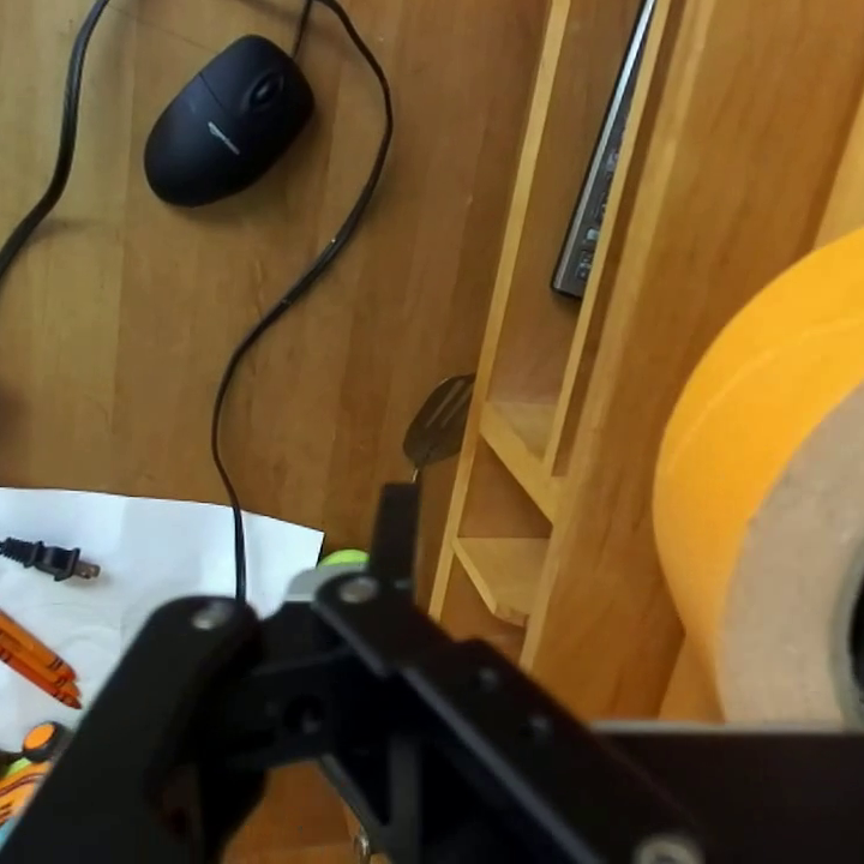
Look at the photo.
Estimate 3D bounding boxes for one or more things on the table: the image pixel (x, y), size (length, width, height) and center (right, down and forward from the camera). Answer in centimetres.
- black computer mouse: [241, 112]; [10.3, 5.7, 3.3]; [-11.6, -17.1, 49.5] cm

